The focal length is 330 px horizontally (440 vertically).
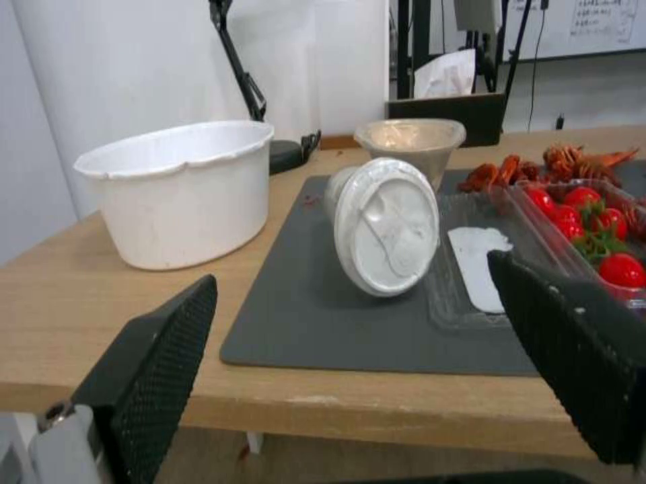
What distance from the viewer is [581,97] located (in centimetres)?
245.3

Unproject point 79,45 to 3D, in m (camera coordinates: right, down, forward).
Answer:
(-0.605, -0.373, 0.811)

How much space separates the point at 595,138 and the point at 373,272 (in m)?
0.658

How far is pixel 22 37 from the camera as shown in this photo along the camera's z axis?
80.2 centimetres

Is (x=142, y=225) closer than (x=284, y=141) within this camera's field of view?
Yes

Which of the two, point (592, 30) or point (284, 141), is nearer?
point (284, 141)

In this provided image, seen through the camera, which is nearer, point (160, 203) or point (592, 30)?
point (160, 203)

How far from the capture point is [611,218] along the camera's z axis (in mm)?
295

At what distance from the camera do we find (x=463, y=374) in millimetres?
210

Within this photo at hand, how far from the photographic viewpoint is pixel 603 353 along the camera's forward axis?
0.230 feet

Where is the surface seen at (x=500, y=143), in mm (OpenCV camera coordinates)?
(375, -159, 684)

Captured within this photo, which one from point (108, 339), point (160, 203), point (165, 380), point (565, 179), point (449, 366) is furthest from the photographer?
point (565, 179)

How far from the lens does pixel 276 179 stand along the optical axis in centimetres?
60.8

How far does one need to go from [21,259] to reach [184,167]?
0.951ft

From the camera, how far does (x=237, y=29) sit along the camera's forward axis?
76.0 centimetres

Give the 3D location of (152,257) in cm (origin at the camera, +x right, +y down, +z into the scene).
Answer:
(-18.3, 1.0, 35.4)

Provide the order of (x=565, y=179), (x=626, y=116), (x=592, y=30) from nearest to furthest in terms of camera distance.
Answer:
(x=565, y=179)
(x=592, y=30)
(x=626, y=116)

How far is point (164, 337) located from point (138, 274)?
327 millimetres

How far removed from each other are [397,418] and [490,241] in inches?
7.73

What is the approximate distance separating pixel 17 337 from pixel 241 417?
0.235 meters

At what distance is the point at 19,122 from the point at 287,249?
33.34 inches

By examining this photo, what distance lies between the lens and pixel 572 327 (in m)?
0.078

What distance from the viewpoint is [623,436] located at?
68 mm
